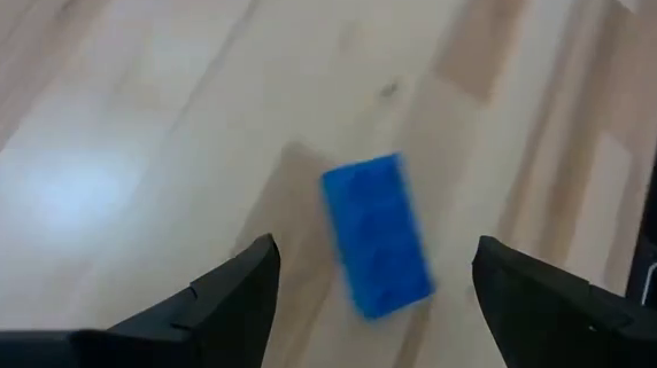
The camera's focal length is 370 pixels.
> Given the gripper's current pointing direction, how far ahead of the fingertips is the blue block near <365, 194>? Roughly is fine.
About 5 cm along the axis.
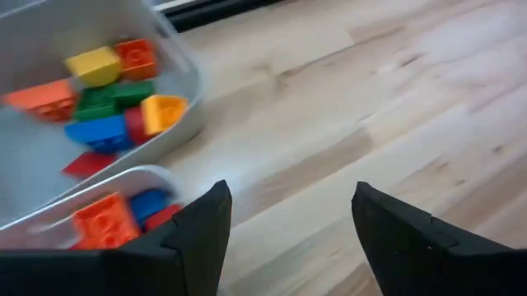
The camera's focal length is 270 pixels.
> Given the gripper's current pointing direction, how far ahead of the fingertips is the long blue block near <100, 132>? Roughly is fine.
About 13 cm along the axis.
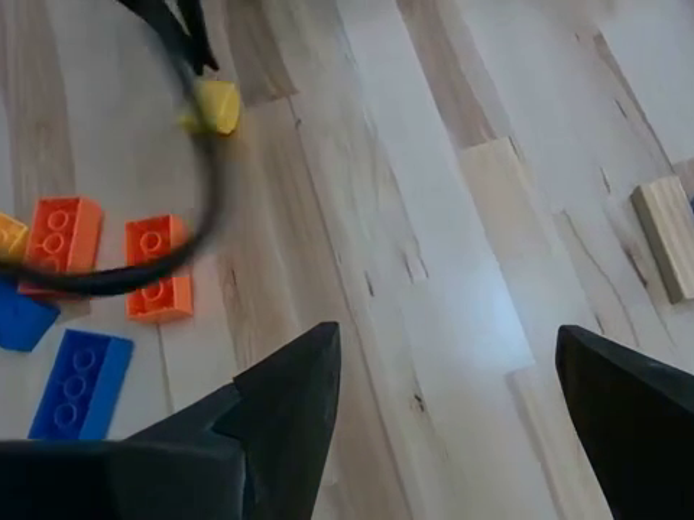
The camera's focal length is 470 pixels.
> Given the gripper's current pointing direction, how far ahead of the fingertips is the orange block near <70, 215>? Roughly is fine.
About 20 cm along the axis.
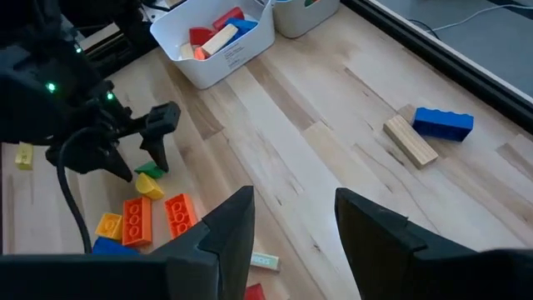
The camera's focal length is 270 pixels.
> Given the gripper's current pointing direction, how far ahead of the fingertips is the yellow block near <148, 188>? Roughly is fine.
About 25 cm along the axis.
